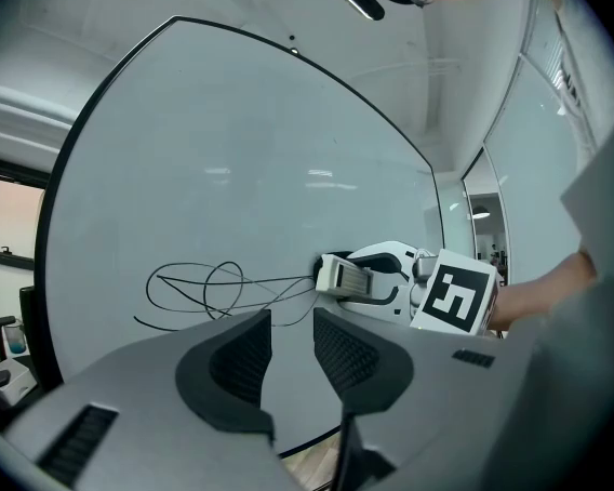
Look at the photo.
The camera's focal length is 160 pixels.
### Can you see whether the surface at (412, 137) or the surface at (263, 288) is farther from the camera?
the surface at (412, 137)

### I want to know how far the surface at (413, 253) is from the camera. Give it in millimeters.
about 193 millimeters

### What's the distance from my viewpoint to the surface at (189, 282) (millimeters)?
about 149 millimeters

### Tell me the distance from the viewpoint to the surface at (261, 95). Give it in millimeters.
about 207 millimeters

